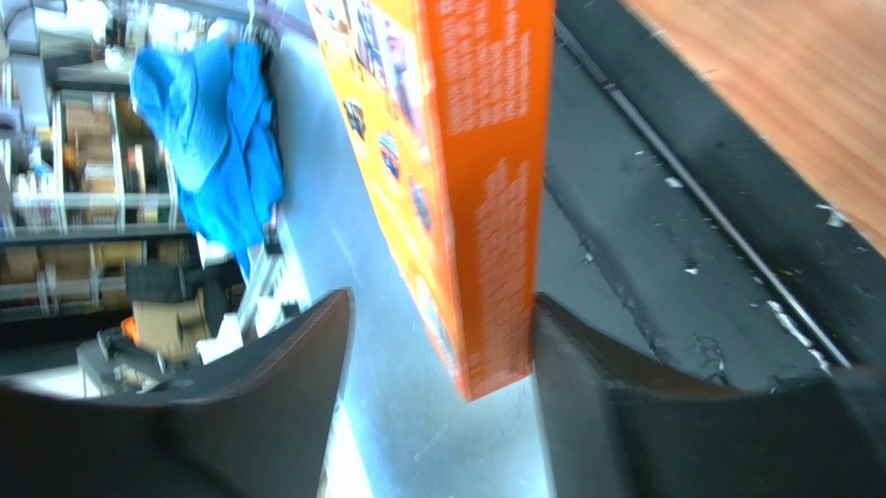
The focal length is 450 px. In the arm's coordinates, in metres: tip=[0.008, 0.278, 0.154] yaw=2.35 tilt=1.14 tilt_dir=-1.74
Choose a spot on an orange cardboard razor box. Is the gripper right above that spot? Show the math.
Orange cardboard razor box: at (438, 63)
Spot straight below the gripper: (649, 270)
Gap right in the image ≈ 0.062 m, ignoring height (the point only appears left of the landing spot because of the viewpoint)
Gap up in the image ≈ 0.050 m
Image right, in the arm's axes = (cos(yaw), sin(yaw)) = (cos(2.35), sin(2.35)) = (-0.703, 0.711)
Image up, in the arm's axes = (-sin(yaw), cos(yaw)) = (-0.711, -0.703)
Move = gap right · image right + gap up · image up = 0.062 · (-0.703, 0.711) + 0.050 · (-0.711, -0.703) = (-0.079, 0.009) m
Target = tip + move = (0.008, 0.278) + (-0.079, 0.009) = (-0.071, 0.287) m
Distance to move = √((-0.079)² + 0.009²) = 0.080 m
Lined up (within 0.02 m)? 0.080 ≥ 0.02, so no
